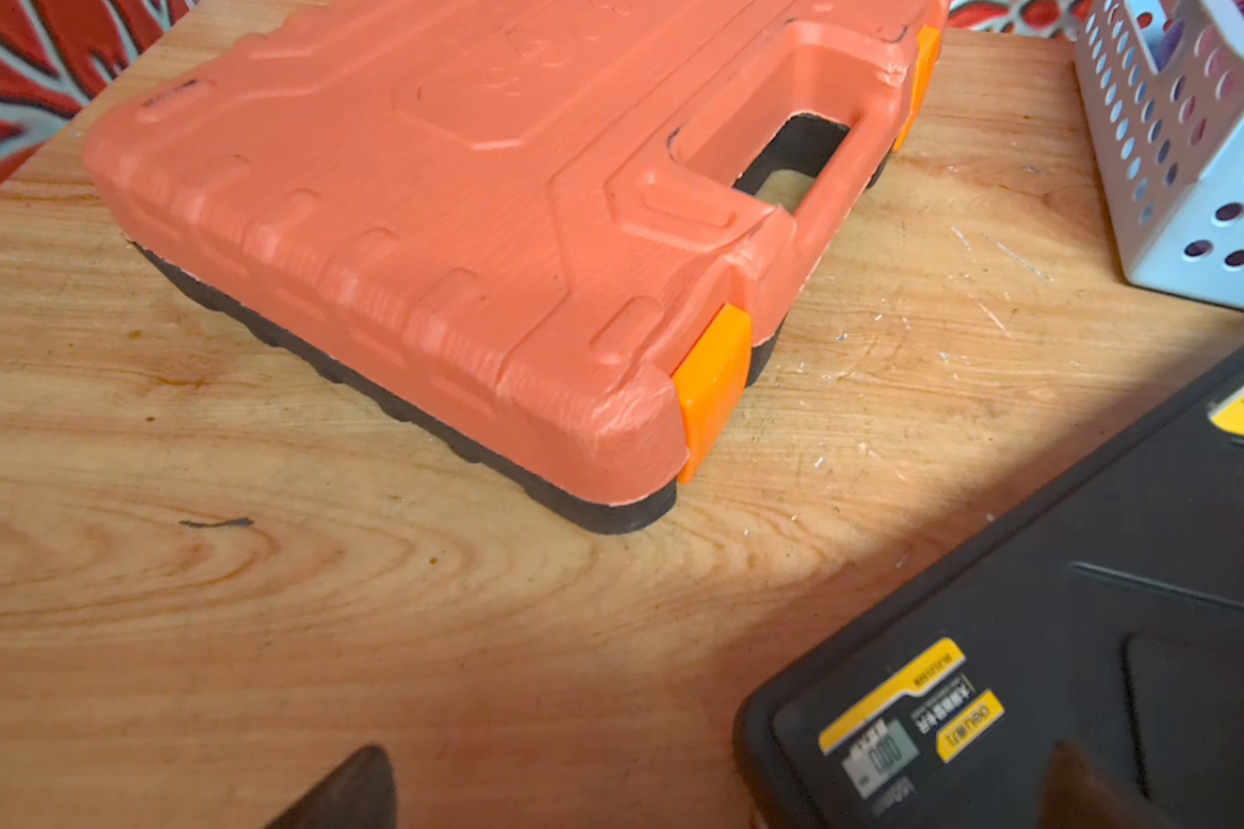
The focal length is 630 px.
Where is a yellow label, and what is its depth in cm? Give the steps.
Location: (962, 730)
Edges: (938, 752), (998, 699)
Span in pixels = sqrt((998 - 938)^2 + (752 - 699)^2) = 80 px
Real span ≈ 1.8 cm
Distance = focal length * real span / span in pixels = 630 * 1.8 / 80 = 14.2 cm
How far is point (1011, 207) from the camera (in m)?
0.274
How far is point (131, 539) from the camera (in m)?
0.165
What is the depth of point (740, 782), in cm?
14.4
